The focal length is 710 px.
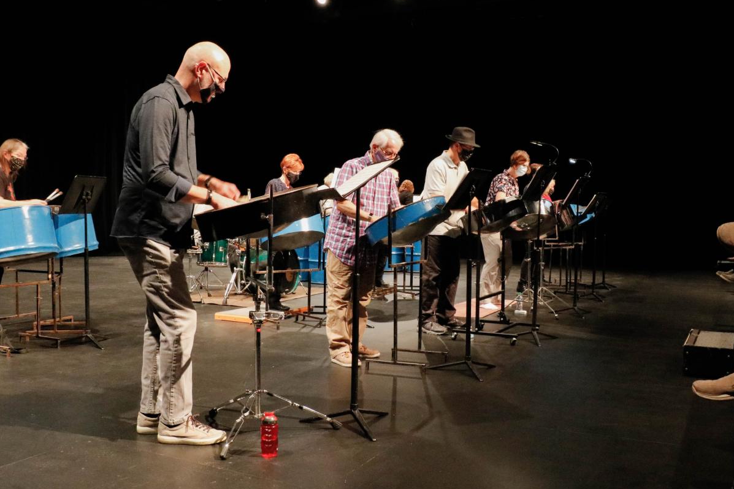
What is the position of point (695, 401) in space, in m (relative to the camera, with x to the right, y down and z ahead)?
(1.49, 0.71, 3.23)

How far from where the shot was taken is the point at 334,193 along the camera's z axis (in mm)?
2625

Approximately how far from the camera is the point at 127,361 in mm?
3961

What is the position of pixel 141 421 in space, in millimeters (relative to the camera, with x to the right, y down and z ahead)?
(-861, 677, 2711)

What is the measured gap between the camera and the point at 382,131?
12.3ft

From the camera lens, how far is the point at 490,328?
5.09 metres

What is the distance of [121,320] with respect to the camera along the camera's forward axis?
5.26 metres

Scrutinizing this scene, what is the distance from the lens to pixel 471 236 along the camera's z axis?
4.15 m

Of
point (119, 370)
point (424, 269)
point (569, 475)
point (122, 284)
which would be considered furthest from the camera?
point (122, 284)

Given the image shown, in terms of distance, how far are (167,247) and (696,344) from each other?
112 inches

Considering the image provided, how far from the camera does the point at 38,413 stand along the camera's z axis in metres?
2.96

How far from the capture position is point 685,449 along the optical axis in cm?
259

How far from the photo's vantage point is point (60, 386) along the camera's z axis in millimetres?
3402

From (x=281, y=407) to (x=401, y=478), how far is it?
0.93 meters

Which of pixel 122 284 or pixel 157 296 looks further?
pixel 122 284

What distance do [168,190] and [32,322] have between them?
11.3 ft

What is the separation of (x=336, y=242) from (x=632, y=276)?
6.17 metres

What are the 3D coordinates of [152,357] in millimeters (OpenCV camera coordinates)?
(-807, 425, 2662)

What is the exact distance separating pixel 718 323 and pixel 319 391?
356cm

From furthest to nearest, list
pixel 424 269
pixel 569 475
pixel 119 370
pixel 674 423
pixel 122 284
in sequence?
pixel 122 284, pixel 424 269, pixel 119 370, pixel 674 423, pixel 569 475

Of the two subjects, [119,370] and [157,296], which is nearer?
[157,296]

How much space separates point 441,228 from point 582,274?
4911 millimetres

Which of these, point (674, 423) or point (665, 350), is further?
point (665, 350)
